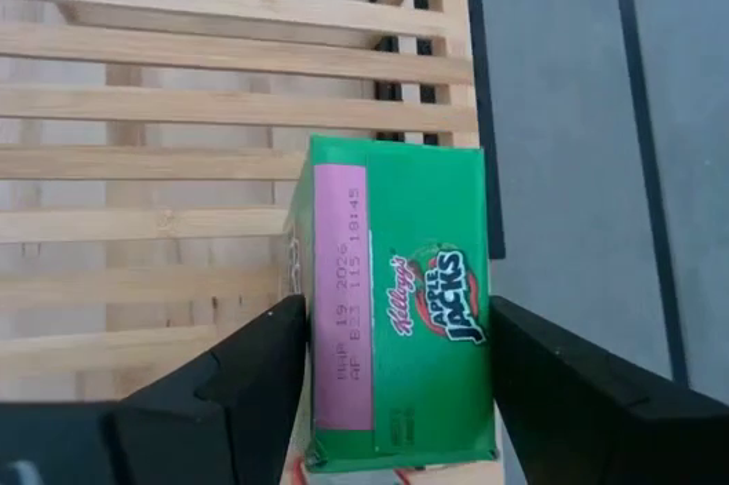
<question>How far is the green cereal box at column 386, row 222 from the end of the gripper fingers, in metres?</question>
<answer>roughly 0.026 m</answer>
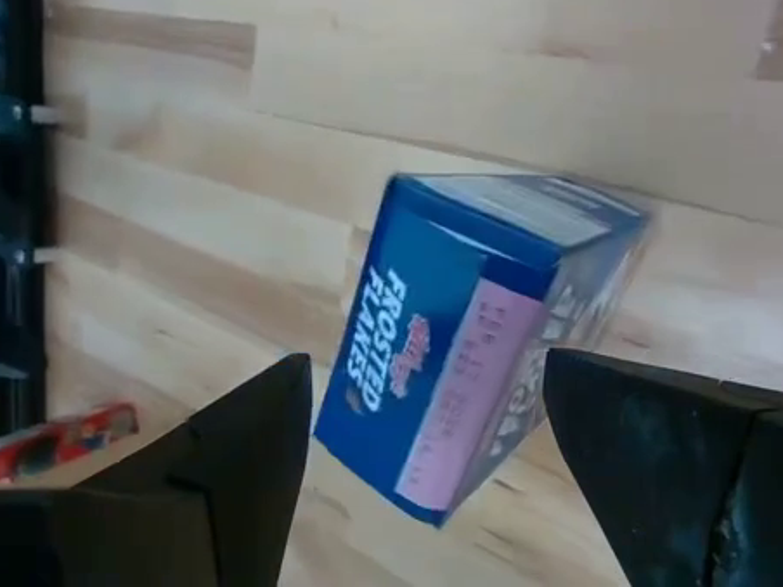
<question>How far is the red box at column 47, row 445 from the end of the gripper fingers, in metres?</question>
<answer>roughly 0.361 m</answer>
